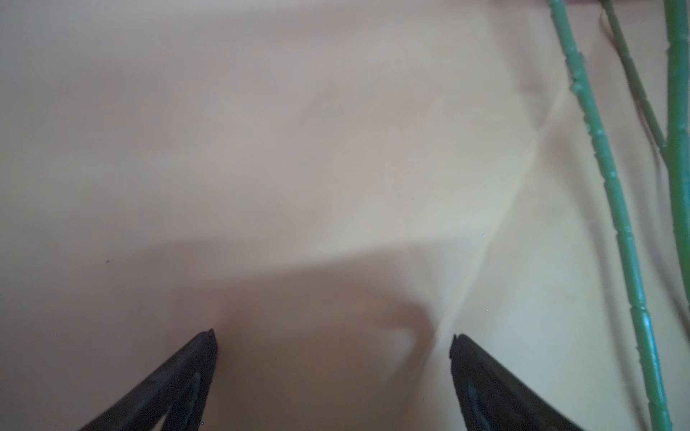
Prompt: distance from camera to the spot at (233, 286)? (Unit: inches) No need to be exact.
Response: 4in

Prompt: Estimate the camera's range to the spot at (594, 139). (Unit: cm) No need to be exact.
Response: 12cm

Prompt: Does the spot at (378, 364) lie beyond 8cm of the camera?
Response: yes

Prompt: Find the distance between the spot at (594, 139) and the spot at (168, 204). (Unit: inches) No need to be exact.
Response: 8in

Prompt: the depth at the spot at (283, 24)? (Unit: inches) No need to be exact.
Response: 5in

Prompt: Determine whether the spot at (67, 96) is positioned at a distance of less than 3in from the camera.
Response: no

